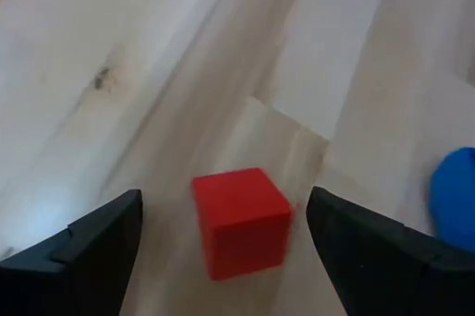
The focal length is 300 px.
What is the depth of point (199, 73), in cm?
13.2
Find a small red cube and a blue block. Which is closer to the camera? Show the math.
Small red cube: at (241, 221), depth: about 9.4 cm
Blue block: at (462, 200), depth: about 12.4 cm
Compare the depths: 9.4 < 12.4
Closer to the camera: small red cube
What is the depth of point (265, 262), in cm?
10.6
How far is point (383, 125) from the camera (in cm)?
14.7
